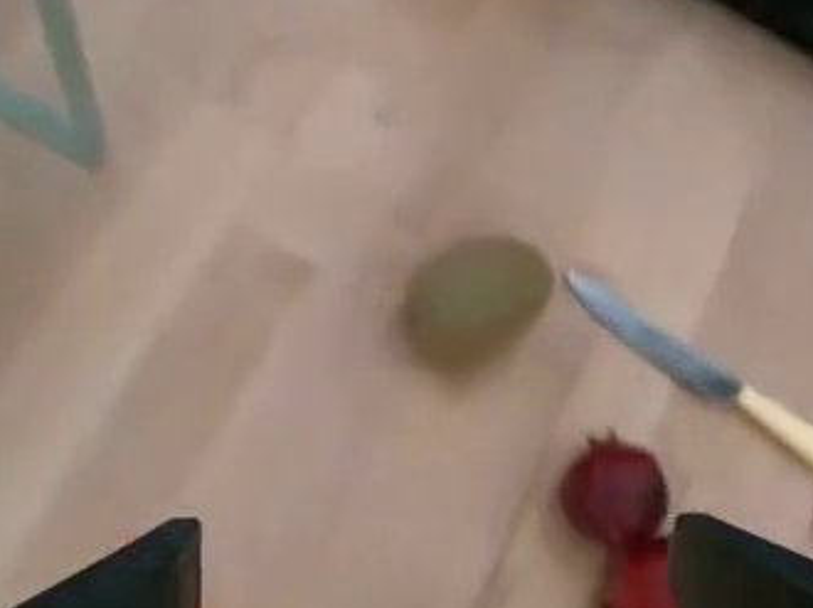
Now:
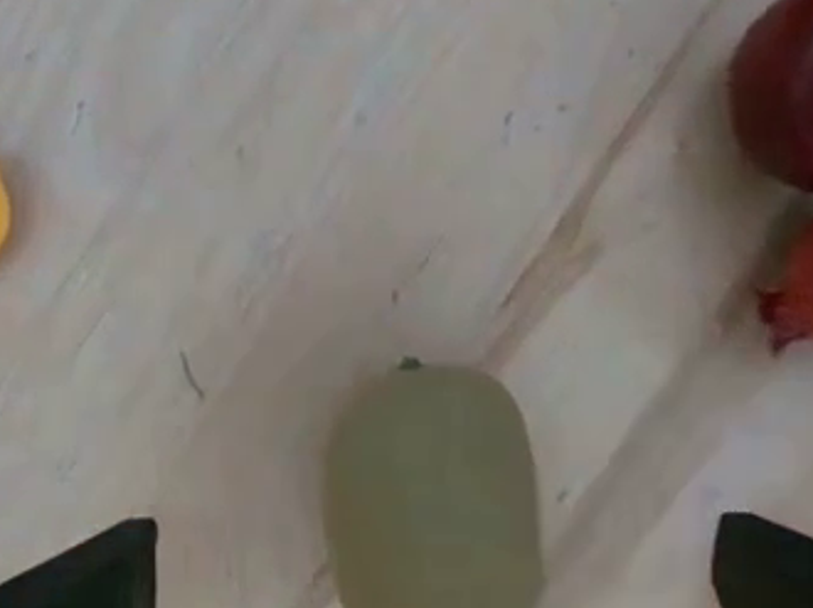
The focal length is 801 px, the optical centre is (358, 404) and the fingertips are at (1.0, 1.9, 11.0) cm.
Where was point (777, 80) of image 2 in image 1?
[581, 498]
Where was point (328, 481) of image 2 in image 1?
out of view
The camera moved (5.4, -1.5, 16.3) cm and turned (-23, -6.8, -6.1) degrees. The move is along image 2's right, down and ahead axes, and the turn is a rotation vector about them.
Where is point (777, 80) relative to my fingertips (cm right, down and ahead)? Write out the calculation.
Same point in image 1: (581, 498)
Lens distortion: small
With the camera's turn undone = (581, 498) rotated by (23, 6.8, 6.1) degrees = (702, 198)
Disparity in y = 198 - 80 = 118 px
Pixels from centre = 198 - 404 = -206 px
Depth = (focal length * move down - pixels from centre * move ahead) / disparity = (801 * (-1.5) - (-206) * 16.3) / 118 = (-1201.5 - (-3357.8)) / 118 = 2156.3 / 118 = 18.3 cm
Right of the camera ≈ 9.7 cm
Down from the camera ≈ -7.5 cm
Offset = (right, down, depth) - fingertips = (9.7, -7.5, 18.3) - (1.0, 1.9, 11.0) = (8.7, -9.4, 7.3) cm
Between the fingers? no
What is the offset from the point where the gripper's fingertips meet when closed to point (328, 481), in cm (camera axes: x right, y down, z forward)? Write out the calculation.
Same point in image 1: out of view, so can't triangulate
Depth ≈ 19.7 cm
Right of the camera = (x - centre x) * depth / focal length = (328 - 358) * 19.7 / 801 = -0.7 cm
Down from the camera = (y - centre y) * depth / focal length = (481 - 404) * 19.7 / 801 = 1.9 cm
Offset = (right, down, depth) - fingertips = (-0.7, 1.9, 19.7) - (1.0, 1.9, 11.0) = (-1.7, 0.0, 8.7) cm
Between the fingers? no
